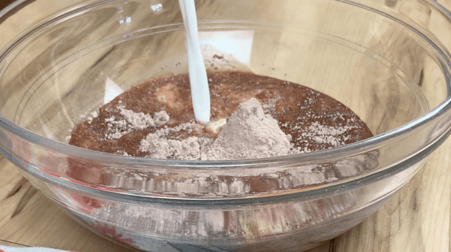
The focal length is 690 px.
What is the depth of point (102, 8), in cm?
45.6
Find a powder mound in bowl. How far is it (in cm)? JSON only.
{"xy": [229, 140], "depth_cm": 37.9}
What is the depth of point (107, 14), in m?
0.46
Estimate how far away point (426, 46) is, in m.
0.40
